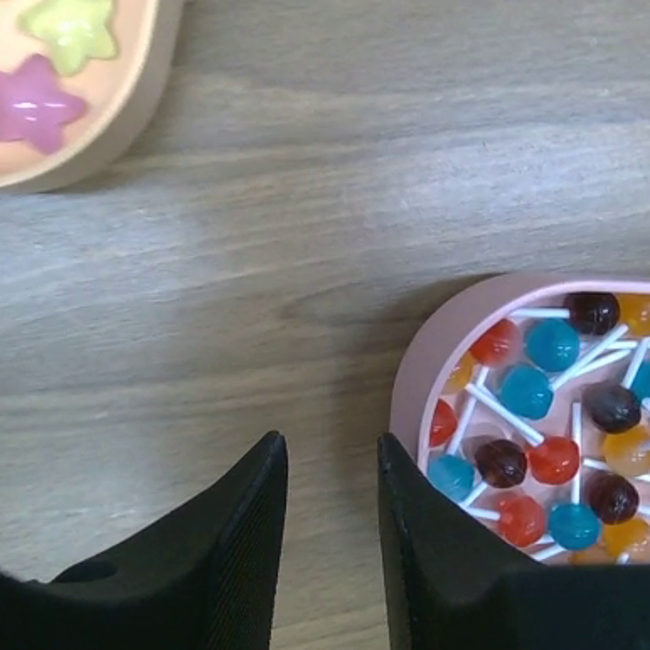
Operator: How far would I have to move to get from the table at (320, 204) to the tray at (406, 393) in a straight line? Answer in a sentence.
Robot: Measured in 3D, the distance from the table to the tray is 0.055m.
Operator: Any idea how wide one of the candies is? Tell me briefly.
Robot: The estimated width of one of the candies is 0.014m.
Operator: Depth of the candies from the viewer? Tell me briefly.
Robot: The camera is separated from the candies by 0.178m.
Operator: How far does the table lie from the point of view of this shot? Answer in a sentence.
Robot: From the viewpoint of this photo, the table is 0.175m away.
